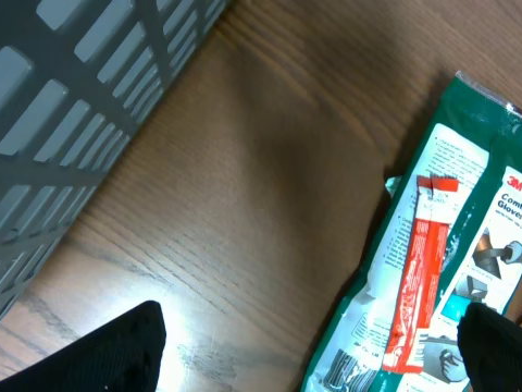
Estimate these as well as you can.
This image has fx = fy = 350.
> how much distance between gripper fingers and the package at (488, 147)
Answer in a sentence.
The Euclidean distance from the gripper fingertips to the package at (488, 147) is 24.0 cm.
